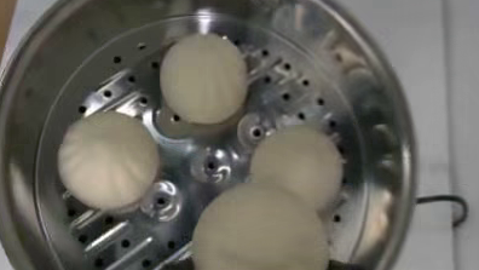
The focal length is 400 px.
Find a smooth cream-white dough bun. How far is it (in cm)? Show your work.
Location: (203, 80)
Edges: (203, 35), (203, 124)
Apparent span = 124 − 35 = 89 px
Physical span ≈ 7.1 cm
Distance = focal length × physical span / apparent span = 400 × 7.1 / 89 = 31.9 cm
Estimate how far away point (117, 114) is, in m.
0.301
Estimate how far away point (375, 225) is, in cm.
30.7
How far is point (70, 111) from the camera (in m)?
0.334
